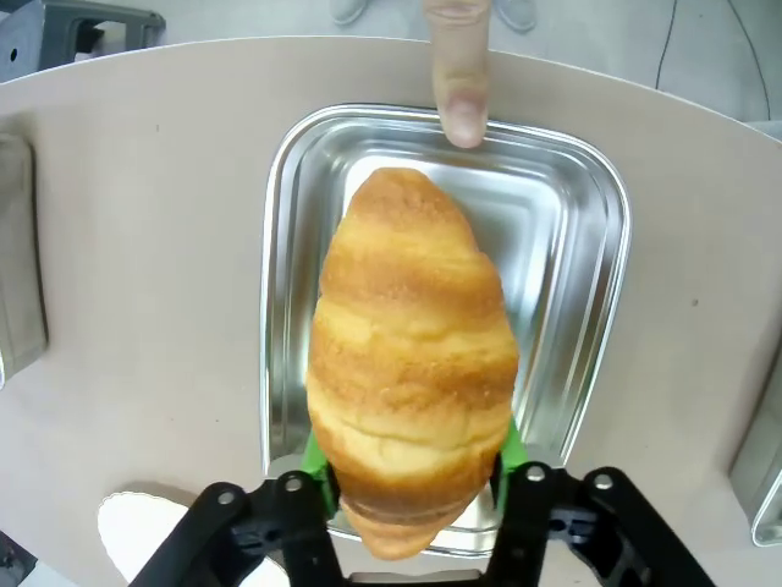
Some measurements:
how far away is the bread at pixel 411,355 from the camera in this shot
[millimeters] 100 mm
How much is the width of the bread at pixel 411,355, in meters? 0.054 m
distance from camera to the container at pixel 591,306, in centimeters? 15.3 cm
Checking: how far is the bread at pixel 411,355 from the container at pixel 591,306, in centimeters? 8.8 cm
